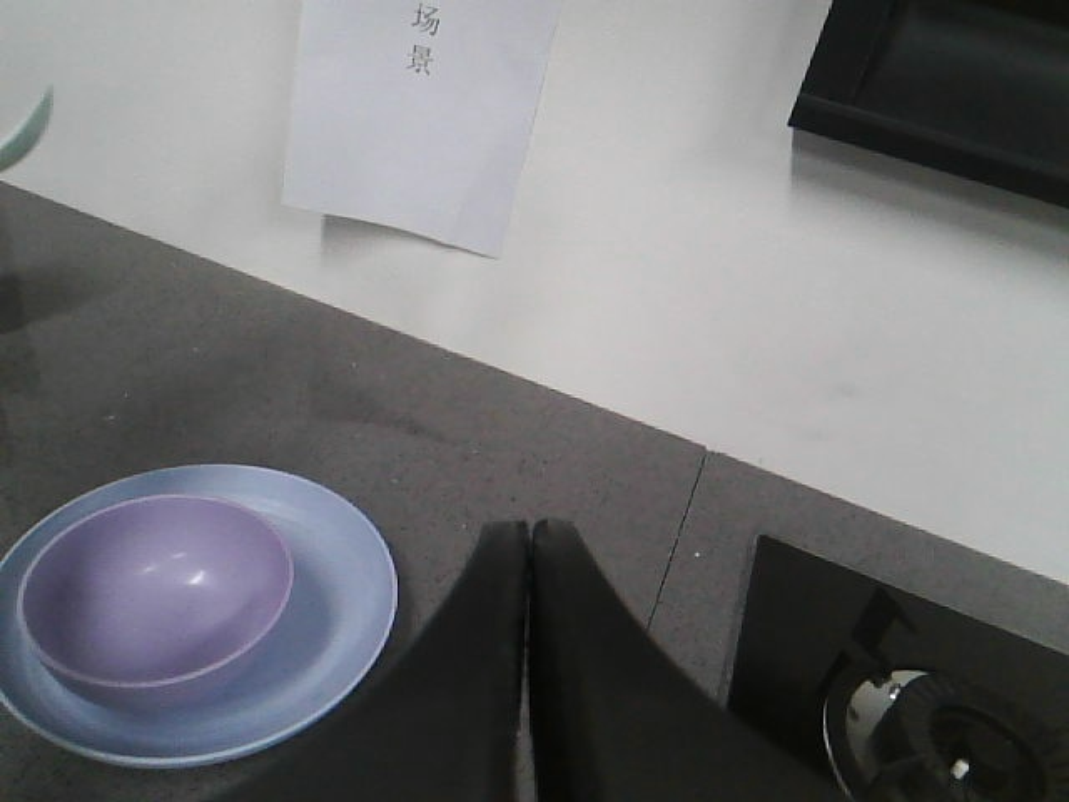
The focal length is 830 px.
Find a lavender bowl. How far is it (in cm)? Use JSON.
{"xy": [151, 600], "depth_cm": 47.2}
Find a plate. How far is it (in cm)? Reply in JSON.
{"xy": [328, 635], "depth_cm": 48.8}
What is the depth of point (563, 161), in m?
0.685
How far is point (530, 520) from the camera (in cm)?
61.8
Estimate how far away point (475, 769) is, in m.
0.061
